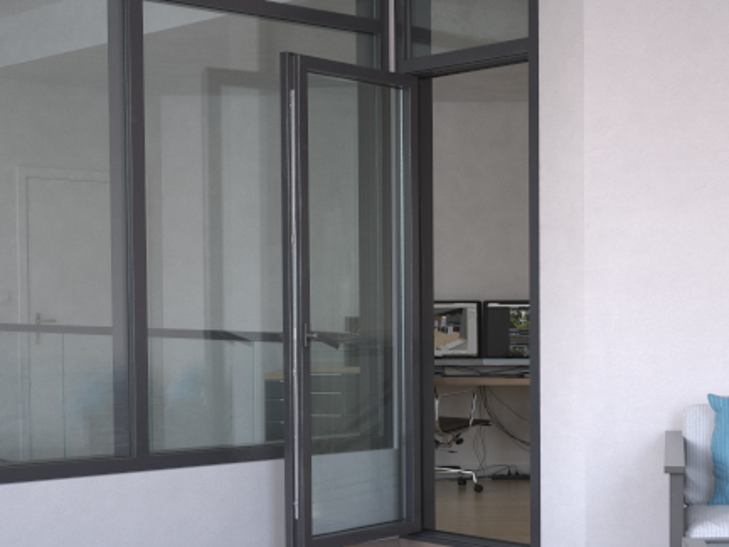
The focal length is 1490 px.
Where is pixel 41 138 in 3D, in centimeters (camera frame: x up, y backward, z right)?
(49, -575, -118)

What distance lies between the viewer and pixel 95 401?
586cm

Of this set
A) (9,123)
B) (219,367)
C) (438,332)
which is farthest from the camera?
(438,332)

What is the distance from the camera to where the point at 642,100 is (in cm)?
581

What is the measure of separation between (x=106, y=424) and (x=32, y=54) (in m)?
1.41

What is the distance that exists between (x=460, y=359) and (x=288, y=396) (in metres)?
4.59

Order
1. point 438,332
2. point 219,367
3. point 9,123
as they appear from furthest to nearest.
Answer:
point 438,332
point 219,367
point 9,123

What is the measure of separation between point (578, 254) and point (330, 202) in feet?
3.54

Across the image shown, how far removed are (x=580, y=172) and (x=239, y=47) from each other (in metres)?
1.52

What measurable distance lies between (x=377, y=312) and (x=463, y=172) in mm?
4403

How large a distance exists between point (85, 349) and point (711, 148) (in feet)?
8.30

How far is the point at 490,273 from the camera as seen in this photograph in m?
10.7

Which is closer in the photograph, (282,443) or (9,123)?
(9,123)

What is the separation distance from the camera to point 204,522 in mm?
6069

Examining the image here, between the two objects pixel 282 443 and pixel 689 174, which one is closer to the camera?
pixel 689 174

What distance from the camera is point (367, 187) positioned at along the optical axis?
6.43 meters

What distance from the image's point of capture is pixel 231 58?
628 centimetres

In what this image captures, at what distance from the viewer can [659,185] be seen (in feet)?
19.0

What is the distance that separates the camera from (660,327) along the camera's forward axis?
19.0 feet

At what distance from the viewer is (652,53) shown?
5803mm

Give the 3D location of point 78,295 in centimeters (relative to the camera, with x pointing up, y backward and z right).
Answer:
(-9, -583, -107)

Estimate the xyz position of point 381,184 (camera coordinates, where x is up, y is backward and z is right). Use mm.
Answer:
(382, -6496, 77)

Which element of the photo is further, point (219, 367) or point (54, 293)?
point (219, 367)
